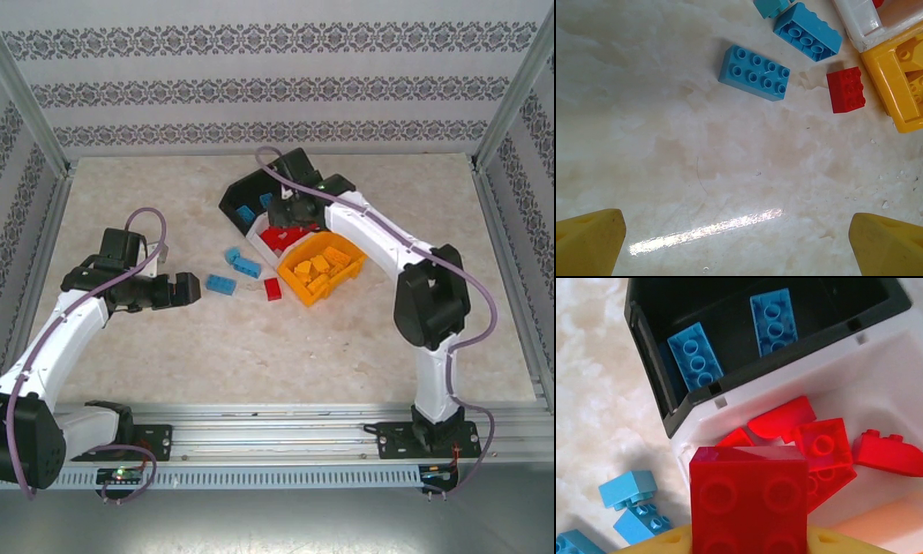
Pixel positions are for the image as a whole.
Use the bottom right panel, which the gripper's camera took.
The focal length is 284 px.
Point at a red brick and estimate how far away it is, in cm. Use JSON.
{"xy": [748, 523], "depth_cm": 7.6}
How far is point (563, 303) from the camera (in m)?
0.294
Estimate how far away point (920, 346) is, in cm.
15.8
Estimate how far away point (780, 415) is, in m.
0.207
